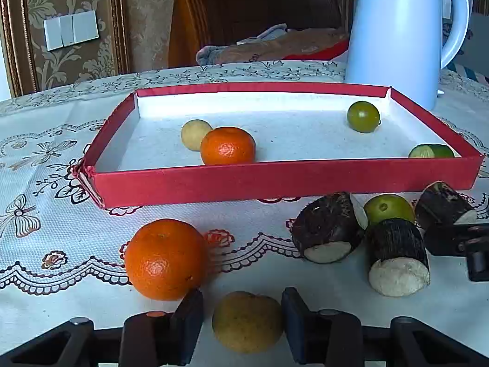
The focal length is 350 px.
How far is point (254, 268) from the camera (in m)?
0.197
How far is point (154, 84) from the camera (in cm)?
52.2
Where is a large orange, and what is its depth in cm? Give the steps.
Pixel: (165, 258)
Edge pixels: (124, 259), (207, 259)
Apparent span = 207 - 124 = 83 px
Real span: about 4.1 cm
Distance from the camera = focal length * real span / apparent span = 350 * 4.1 / 83 = 17.3 cm
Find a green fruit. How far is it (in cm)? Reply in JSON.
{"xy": [365, 118], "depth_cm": 33.4}
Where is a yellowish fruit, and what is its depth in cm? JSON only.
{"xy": [194, 130], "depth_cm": 30.0}
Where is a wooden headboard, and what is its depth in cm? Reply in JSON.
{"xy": [227, 0], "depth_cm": 125.0}
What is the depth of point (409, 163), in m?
0.239
